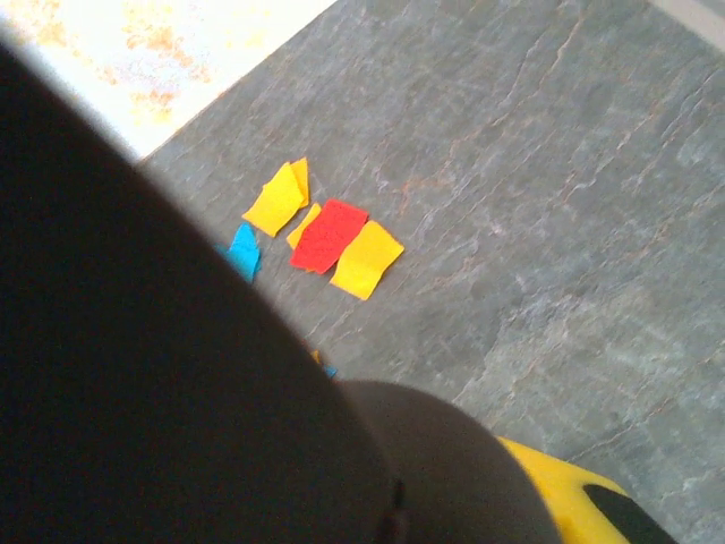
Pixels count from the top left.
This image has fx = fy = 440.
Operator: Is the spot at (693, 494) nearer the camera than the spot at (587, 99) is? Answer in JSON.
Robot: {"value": true}
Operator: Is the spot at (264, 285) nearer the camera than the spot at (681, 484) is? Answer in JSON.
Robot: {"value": false}
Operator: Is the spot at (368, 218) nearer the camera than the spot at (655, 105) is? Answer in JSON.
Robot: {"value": false}
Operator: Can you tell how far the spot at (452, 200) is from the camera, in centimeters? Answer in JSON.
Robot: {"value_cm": 32.0}
